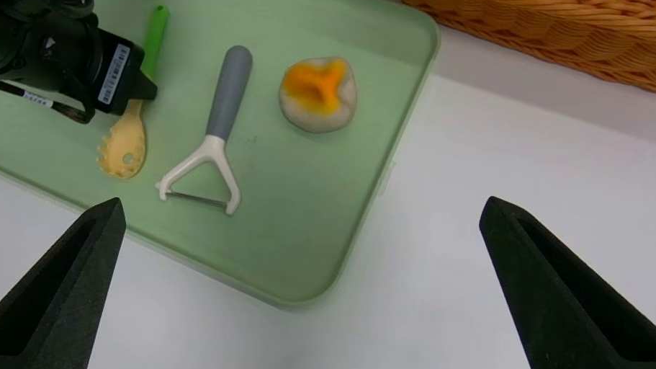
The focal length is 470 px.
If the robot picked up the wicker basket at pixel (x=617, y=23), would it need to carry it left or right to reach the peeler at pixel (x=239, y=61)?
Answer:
Left.
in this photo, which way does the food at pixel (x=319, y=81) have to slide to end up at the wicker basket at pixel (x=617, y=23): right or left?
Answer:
Right.
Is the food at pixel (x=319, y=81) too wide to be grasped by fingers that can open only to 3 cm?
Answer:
Yes.
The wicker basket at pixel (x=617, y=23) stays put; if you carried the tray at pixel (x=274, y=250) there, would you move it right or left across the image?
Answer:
Right.
